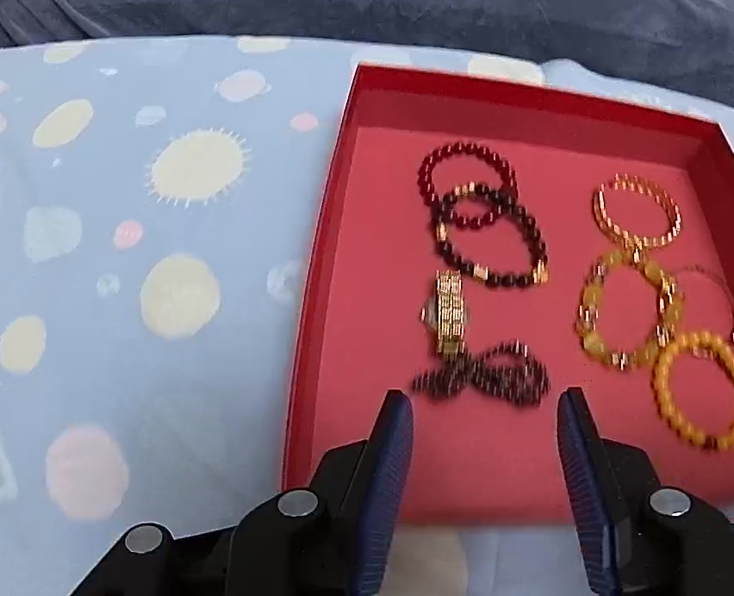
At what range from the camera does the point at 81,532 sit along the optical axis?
20.0 centimetres

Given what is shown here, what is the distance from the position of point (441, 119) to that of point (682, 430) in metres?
0.23

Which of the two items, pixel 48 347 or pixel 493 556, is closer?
pixel 493 556

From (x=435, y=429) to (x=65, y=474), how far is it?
7.04 inches

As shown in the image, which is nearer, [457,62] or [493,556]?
[493,556]

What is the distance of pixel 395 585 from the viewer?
0.634ft

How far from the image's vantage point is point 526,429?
0.748 feet

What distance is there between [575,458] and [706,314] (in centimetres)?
22.0

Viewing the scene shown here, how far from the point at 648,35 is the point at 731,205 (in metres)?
0.58

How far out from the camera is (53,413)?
22.8 cm

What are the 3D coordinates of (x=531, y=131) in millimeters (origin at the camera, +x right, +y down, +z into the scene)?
(101, -106, 311)

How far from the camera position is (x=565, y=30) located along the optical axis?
692 mm

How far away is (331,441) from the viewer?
22.6 centimetres

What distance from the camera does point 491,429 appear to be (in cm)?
22.8

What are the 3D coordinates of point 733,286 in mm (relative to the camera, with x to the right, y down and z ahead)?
(215, -4, 261)

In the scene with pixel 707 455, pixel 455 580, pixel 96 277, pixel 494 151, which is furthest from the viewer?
pixel 494 151

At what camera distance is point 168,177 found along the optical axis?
0.31 m

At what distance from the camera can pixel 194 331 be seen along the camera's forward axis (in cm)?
25.4

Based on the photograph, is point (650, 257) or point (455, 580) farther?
point (650, 257)

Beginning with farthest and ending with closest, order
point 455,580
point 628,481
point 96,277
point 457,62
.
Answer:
point 457,62
point 96,277
point 455,580
point 628,481

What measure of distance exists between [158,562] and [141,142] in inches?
12.34

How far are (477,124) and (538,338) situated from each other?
0.468 feet

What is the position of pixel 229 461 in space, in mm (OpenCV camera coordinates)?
(-62, 71, 221)
